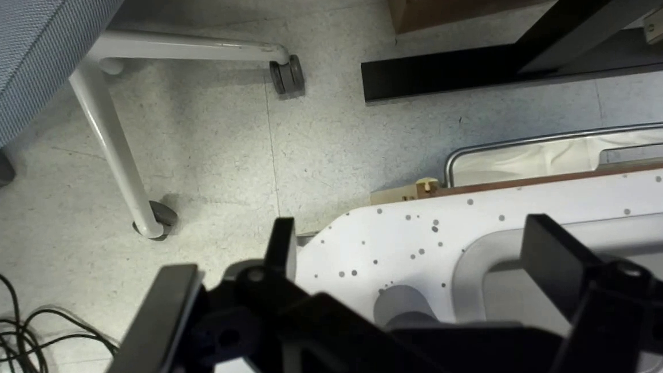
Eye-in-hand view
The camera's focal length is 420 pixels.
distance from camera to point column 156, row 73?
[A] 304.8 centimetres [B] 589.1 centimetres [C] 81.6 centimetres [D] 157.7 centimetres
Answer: C
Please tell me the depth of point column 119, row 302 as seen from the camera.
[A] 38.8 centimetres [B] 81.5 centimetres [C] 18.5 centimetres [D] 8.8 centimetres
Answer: B
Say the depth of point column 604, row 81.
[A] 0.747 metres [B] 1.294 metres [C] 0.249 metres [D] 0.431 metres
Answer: A
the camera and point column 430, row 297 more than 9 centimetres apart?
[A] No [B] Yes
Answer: B
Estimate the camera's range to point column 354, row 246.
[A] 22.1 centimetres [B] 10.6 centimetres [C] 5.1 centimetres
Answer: A
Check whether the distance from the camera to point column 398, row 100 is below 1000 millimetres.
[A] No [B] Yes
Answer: B
